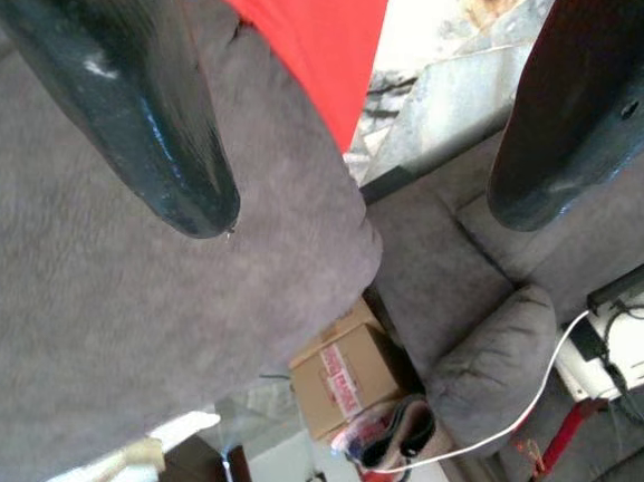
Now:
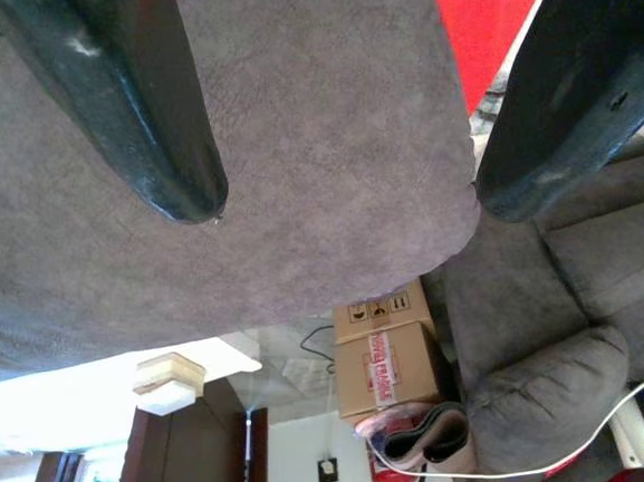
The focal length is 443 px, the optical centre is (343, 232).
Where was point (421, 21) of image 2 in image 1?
[267, 88]
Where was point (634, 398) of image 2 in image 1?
[569, 337]
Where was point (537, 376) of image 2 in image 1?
[480, 352]
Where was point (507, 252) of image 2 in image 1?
[427, 239]
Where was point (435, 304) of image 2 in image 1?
[375, 302]
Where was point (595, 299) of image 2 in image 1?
[513, 263]
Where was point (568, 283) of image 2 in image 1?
[487, 254]
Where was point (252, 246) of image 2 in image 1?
[157, 348]
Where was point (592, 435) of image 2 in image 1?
[541, 385]
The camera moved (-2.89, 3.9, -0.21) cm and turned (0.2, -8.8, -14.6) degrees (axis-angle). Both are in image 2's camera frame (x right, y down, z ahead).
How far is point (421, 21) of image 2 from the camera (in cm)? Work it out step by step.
In image 1: (267, 88)
Lens distortion: small
Without the rotation = (267, 88) rotated by (-0.2, 8.8, 14.6) degrees = (373, 85)
Shift in y = 85 - 21 = 64 px
Pixels from centre = 85 - 232 = -147 px
Depth = (focal length * move down - pixels from centre * move ahead) / shift = (443 * 3.9 - (-147) * (-0.21)) / 64 = (1727.7 - 30.87) / 64 = 1696.83 / 64 = 26.5 cm
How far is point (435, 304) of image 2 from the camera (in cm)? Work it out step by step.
In image 1: (375, 302)
Lens distortion: small
Without the rotation = (375, 302) rotated by (-0.2, 8.8, 14.6) degrees = (424, 320)
Shift in y = 320 - 304 = 16 px
Pixels from centre = 320 - 232 = 88 px
Depth = (focal length * move down - pixels from centre * move ahead) / shift = (443 * 3.9 - 88 * (-0.21)) / 16 = (1727.7 - (-18.48)) / 16 = 1746.18 / 16 = 109.1 cm
